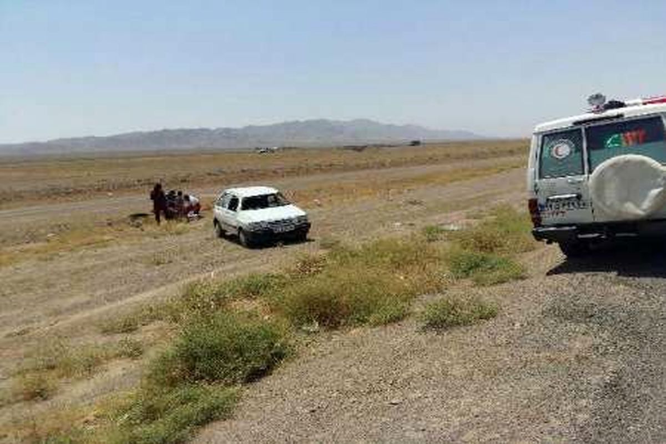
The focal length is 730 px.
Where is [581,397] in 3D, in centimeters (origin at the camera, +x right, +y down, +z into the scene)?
(203, 143, 591)

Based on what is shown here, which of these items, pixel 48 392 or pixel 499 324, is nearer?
pixel 499 324

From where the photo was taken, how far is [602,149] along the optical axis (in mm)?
10242

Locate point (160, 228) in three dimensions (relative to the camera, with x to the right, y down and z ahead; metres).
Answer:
(-6.82, 0.25, 28.69)

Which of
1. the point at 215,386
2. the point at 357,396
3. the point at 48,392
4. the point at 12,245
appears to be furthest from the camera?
the point at 12,245

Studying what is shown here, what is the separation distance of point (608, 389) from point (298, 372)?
11.4 feet

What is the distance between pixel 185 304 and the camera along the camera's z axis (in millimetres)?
13453

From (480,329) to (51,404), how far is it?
582 cm

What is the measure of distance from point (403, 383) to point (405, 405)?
56cm

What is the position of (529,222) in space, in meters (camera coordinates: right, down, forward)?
(5.09, 0.02, 18.81)

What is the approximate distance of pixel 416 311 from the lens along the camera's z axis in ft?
32.3

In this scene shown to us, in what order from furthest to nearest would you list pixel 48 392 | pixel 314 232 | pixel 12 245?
1. pixel 12 245
2. pixel 314 232
3. pixel 48 392

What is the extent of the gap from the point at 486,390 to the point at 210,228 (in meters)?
22.0

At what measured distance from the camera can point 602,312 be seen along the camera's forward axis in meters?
8.00

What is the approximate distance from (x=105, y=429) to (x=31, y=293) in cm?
1130

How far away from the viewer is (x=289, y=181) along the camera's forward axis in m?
58.5

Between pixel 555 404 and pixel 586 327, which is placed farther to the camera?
pixel 586 327

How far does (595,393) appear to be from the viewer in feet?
19.5

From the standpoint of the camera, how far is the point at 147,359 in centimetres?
1103

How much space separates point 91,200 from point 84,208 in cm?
725

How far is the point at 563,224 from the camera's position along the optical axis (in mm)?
10625

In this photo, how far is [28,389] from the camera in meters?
10.3

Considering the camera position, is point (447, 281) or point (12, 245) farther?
point (12, 245)
